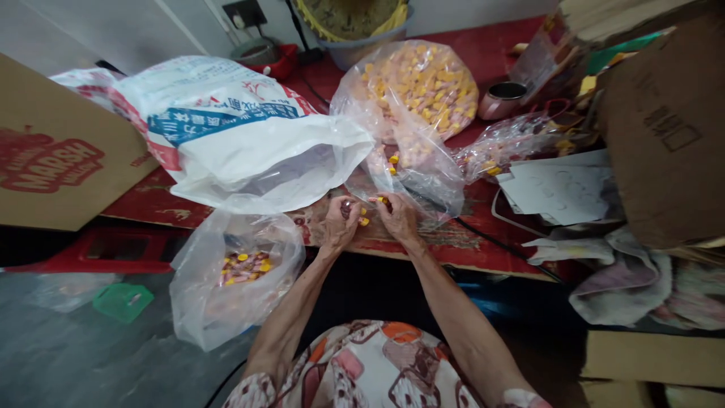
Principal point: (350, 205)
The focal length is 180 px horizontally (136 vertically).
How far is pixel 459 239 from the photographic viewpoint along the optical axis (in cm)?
35.9

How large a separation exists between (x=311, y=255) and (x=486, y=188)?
17.62 inches

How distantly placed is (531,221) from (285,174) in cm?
59.6

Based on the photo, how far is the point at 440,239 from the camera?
1.203 ft

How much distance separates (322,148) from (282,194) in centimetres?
21.3

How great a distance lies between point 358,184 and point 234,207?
299 mm

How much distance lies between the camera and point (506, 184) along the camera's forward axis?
0.329 m

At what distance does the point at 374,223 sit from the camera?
410 mm

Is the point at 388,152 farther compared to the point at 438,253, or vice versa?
the point at 388,152

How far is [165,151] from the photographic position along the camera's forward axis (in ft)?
1.218

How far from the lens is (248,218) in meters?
0.395

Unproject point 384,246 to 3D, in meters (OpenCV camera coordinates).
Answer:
(0.074, 0.118, 0.381)

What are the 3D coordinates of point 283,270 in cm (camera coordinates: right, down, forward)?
(-15.5, 20.1, 41.0)

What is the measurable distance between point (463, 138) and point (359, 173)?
30.3 centimetres

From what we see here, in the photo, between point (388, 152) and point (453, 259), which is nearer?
point (453, 259)

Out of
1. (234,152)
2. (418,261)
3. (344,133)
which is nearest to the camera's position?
(418,261)

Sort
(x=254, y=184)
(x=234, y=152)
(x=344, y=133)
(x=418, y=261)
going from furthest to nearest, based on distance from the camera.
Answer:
1. (x=254, y=184)
2. (x=344, y=133)
3. (x=234, y=152)
4. (x=418, y=261)

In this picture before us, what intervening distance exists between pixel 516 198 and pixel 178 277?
2.286ft

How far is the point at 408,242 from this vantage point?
33.4 centimetres

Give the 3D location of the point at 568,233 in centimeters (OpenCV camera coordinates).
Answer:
(39.5, 6.6, 31.8)

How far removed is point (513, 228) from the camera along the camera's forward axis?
1.141 ft

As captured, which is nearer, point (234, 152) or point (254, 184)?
point (234, 152)

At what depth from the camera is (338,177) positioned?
1.493ft
